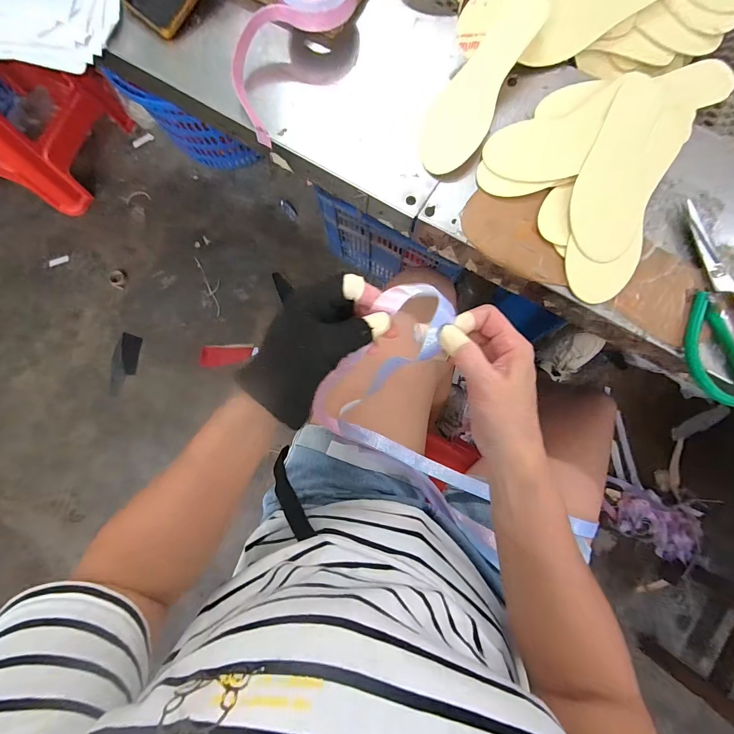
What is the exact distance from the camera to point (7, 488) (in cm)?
102.9

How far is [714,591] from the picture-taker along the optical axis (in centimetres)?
90.0

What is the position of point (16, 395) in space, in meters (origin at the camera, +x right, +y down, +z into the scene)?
(-1.025, 0.083, 1.048)

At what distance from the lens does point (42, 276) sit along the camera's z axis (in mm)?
1132

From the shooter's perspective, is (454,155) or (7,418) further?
(7,418)

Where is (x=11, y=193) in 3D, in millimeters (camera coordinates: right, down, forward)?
(-1112, -542, 1119)

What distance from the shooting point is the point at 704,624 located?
923 millimetres

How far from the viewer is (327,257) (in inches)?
45.30

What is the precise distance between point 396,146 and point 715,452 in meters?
1.349

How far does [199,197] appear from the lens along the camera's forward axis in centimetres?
111.6

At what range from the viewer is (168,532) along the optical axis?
0.258 metres

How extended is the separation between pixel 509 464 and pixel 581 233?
23.8cm

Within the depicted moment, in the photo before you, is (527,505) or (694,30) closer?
(527,505)

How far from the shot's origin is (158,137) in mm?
1186

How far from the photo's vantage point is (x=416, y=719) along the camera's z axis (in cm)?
15.7

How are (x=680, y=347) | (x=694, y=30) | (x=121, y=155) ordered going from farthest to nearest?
(x=121, y=155), (x=694, y=30), (x=680, y=347)

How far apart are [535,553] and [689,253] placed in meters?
0.314

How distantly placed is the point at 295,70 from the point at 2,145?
105.1 centimetres

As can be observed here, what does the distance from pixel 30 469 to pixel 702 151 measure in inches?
61.70

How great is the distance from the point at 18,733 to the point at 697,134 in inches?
26.17

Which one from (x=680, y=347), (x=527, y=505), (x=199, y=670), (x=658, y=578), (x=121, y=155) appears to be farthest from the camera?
(x=121, y=155)

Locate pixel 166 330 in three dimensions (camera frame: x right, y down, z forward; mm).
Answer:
(-602, -109, 1077)

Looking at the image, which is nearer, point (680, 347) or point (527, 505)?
point (527, 505)
